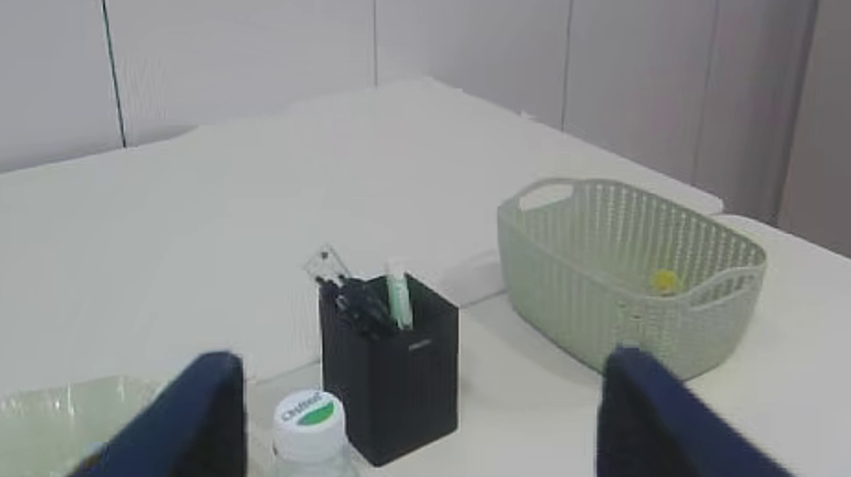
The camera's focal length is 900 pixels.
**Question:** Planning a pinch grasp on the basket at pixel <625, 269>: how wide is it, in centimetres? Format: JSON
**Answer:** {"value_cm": 21.4}

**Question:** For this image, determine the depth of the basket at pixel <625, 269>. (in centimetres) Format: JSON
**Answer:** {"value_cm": 85.6}

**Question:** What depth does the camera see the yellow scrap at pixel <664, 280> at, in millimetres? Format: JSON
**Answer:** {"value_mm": 806}

